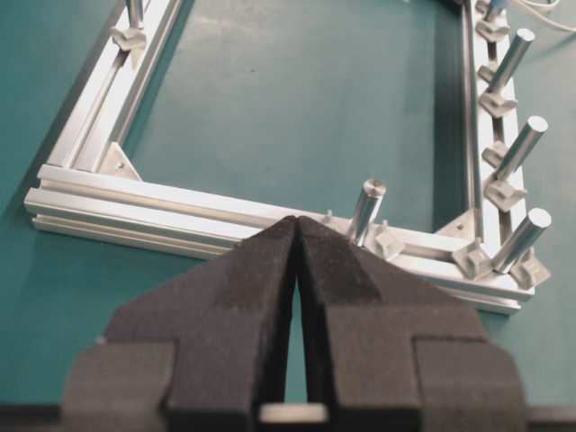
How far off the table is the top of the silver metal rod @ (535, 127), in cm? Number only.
7.7
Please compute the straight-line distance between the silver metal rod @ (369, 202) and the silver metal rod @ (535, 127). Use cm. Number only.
11.6
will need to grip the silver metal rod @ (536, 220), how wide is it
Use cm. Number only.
1.1
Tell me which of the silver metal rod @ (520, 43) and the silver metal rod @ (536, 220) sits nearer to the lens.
silver metal rod @ (536, 220)
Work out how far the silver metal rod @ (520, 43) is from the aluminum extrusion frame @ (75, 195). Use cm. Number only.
30.3
